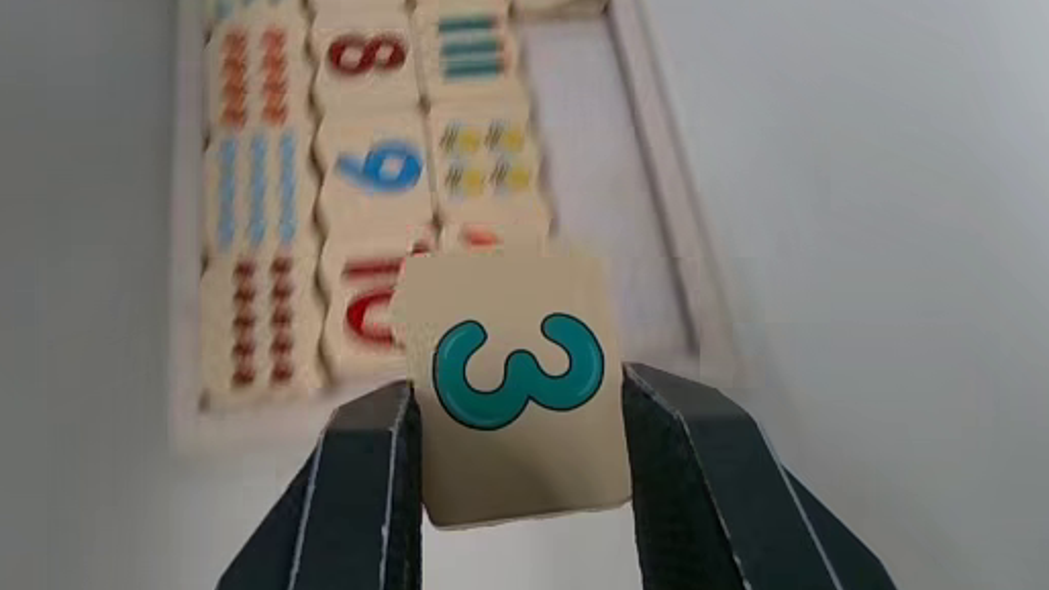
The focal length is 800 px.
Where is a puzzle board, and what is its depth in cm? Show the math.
Location: (419, 64)
Edge pixels: (176, 157), (680, 157)
Size in pixels = 680 - 176 = 504 px
Actual size ~ 12.8 cm
Depth = focal length * actual size / size in pixels = 800 * 12.8 / 504 = 20.3 cm
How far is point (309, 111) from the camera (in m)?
0.205
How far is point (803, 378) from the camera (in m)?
0.182
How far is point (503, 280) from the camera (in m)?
0.100
